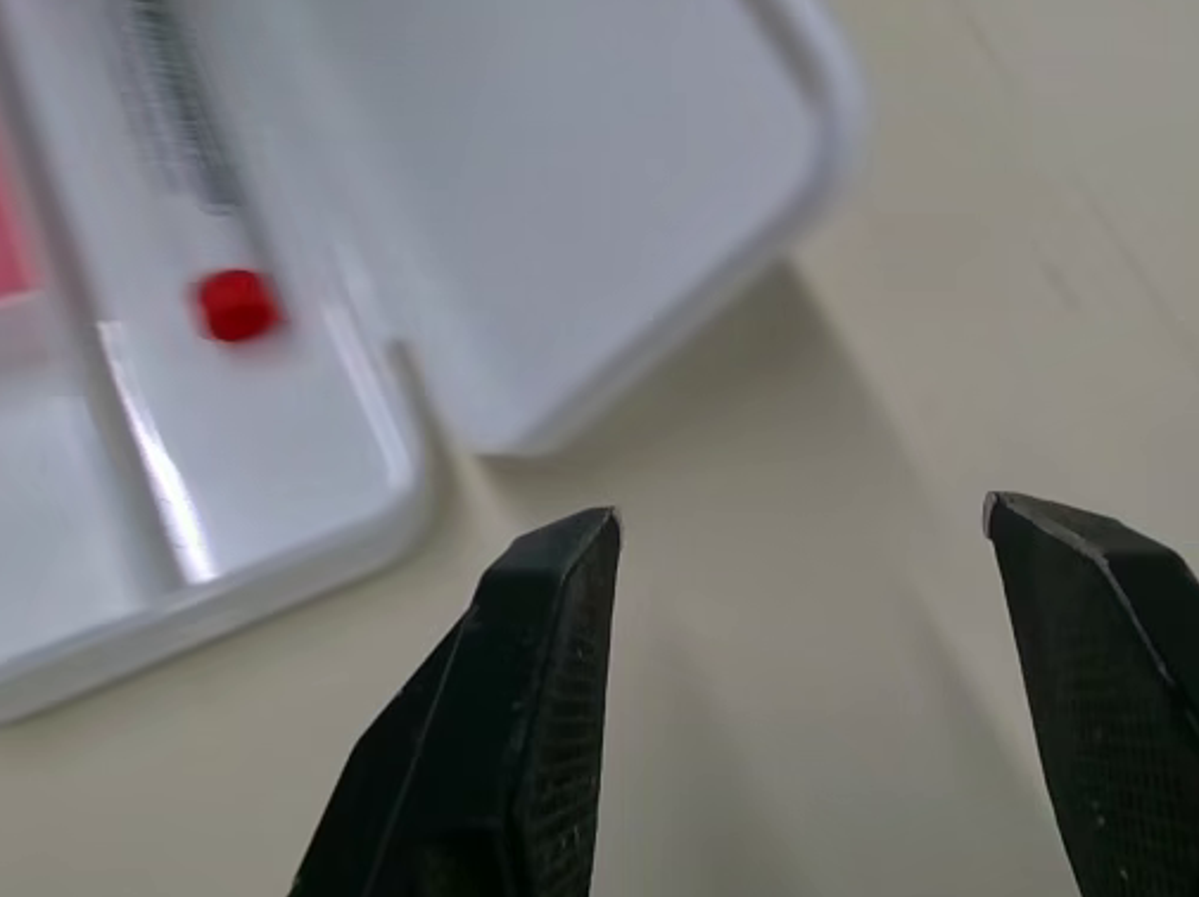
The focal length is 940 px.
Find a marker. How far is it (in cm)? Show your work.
Position in the image: (155, 77)
Opposite edges: (128, 111), (200, 86)
Apparent span = sqrt((200 - 128)^2 + (111 - 86)^2) = 76 px
Actual span: about 1.5 cm
Distance = focal length * actual span / apparent span = 940 * 1.5 / 76 = 18.6 cm
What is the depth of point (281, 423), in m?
0.170
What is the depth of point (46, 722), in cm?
14.6
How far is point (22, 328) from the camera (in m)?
0.167
